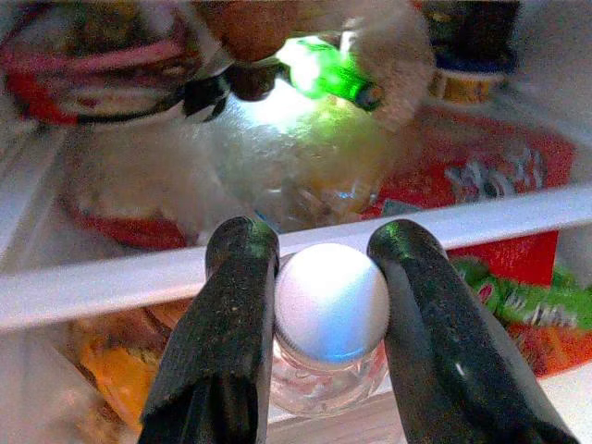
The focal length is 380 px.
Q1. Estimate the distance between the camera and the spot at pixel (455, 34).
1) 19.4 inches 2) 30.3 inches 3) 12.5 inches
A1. 1

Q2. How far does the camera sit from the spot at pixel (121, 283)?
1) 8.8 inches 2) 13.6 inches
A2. 1

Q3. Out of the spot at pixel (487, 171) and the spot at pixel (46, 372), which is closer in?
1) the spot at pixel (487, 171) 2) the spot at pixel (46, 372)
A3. 2

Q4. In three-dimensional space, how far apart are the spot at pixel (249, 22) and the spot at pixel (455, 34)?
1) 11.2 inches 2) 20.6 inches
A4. 1

